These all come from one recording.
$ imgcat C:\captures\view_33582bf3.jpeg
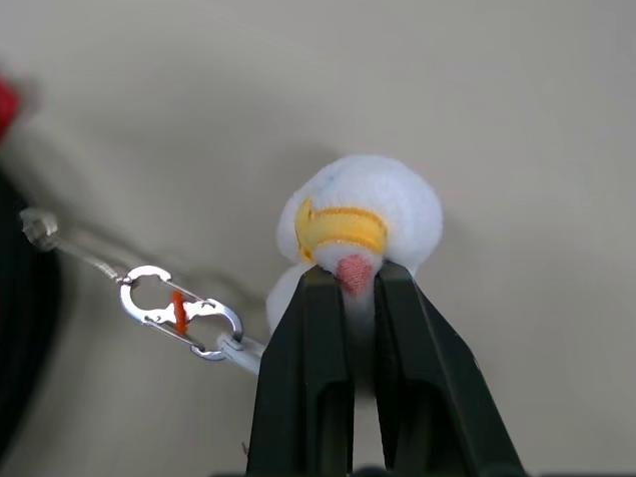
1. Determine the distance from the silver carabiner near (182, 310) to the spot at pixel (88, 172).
About 6.3 cm.
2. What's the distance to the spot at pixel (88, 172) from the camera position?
About 14.0 cm.
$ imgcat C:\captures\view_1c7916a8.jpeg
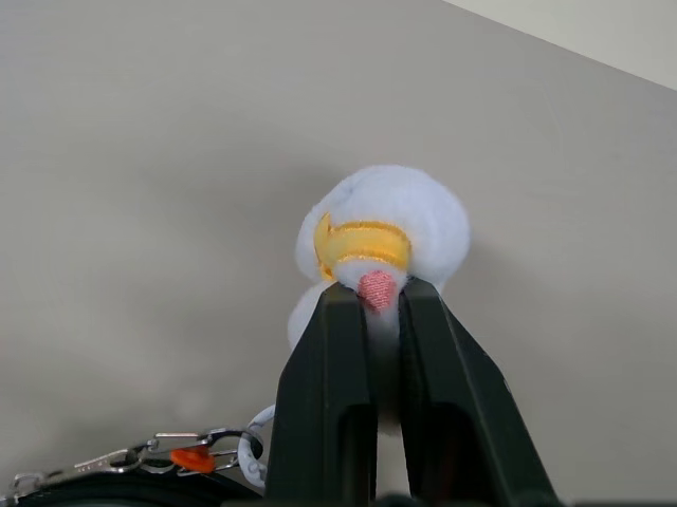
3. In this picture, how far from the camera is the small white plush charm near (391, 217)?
About 8.9 cm.
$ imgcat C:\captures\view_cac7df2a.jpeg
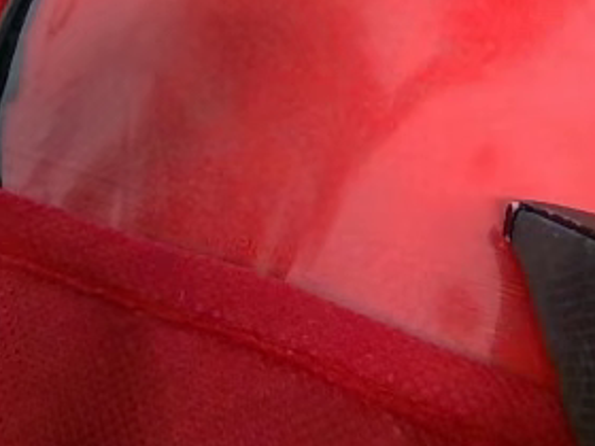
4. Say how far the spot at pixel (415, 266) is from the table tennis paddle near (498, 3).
About 3.8 cm.
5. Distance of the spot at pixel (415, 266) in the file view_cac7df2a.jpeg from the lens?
About 10.4 cm.
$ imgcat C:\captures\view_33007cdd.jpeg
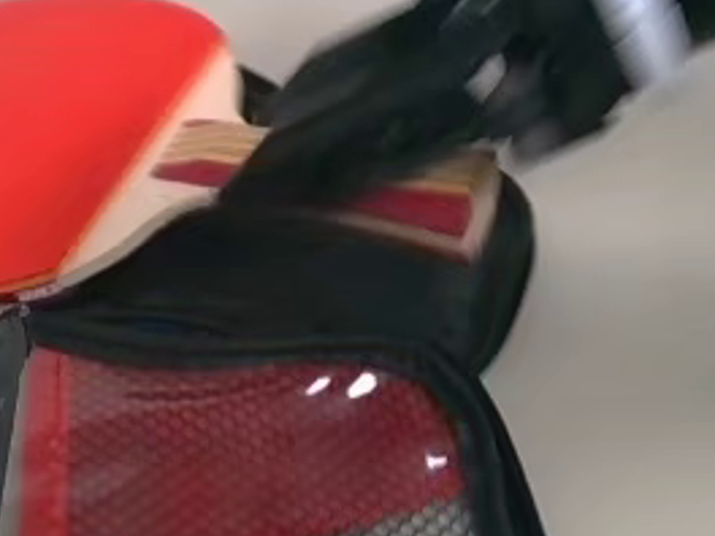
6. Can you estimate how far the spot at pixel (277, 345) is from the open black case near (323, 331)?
About 1.6 cm.
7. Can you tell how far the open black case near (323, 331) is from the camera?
About 29.8 cm.
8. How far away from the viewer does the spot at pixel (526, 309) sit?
About 31.9 cm.
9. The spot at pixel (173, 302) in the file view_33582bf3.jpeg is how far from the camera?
About 12.5 cm.
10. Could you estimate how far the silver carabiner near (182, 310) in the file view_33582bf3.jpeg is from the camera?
About 12.3 cm.
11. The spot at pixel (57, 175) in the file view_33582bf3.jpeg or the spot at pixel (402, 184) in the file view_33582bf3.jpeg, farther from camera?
The spot at pixel (57, 175) in the file view_33582bf3.jpeg.
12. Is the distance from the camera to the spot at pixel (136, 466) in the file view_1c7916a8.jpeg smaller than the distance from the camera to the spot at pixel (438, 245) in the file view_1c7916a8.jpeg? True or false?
False.
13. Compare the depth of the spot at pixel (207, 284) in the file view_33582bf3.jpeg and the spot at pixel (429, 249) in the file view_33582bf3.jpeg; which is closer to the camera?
The spot at pixel (429, 249) in the file view_33582bf3.jpeg.
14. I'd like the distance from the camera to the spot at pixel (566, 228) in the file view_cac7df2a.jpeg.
About 9.2 cm.
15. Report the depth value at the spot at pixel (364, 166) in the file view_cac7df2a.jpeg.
About 10.7 cm.
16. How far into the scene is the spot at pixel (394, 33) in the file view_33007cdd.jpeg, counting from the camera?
About 26.7 cm.
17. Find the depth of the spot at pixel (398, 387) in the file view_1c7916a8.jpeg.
About 7.7 cm.
